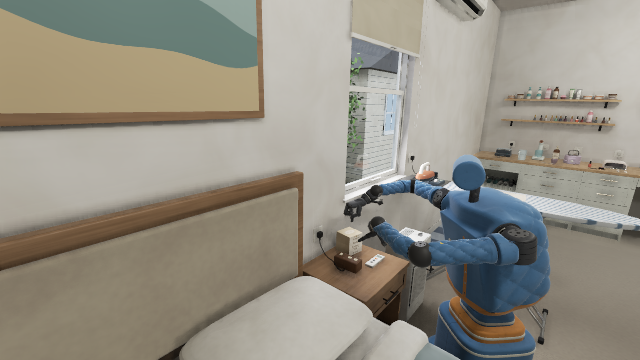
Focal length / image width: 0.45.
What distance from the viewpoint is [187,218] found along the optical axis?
1039mm

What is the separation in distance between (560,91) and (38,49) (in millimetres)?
5092

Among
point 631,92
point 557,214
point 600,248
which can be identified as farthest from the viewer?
point 631,92

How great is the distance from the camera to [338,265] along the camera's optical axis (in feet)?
5.518

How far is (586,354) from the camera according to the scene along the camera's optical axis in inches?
72.05

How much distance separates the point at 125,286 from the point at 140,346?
9.10 inches

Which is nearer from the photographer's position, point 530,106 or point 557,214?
point 557,214

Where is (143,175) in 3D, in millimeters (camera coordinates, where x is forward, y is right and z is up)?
(982, -580, 15)

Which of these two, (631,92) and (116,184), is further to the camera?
(631,92)

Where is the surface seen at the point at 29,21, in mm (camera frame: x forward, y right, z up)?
(707, -688, 375)

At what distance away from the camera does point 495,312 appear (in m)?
1.179

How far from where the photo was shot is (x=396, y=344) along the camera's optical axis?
111.8cm

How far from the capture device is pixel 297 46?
1398 mm

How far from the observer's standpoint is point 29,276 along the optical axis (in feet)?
2.398

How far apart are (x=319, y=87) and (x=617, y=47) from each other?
4.185m

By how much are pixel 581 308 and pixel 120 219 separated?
302.3 centimetres

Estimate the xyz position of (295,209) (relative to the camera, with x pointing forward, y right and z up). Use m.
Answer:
(1.443, -0.118, -0.143)

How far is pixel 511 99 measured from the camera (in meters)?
4.191

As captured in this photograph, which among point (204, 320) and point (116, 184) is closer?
point (116, 184)

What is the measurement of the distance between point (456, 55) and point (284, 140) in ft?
8.384

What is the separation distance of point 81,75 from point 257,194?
0.702 meters

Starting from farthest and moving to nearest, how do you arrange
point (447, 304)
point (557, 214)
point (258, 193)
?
point (557, 214), point (447, 304), point (258, 193)

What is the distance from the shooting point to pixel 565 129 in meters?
3.977
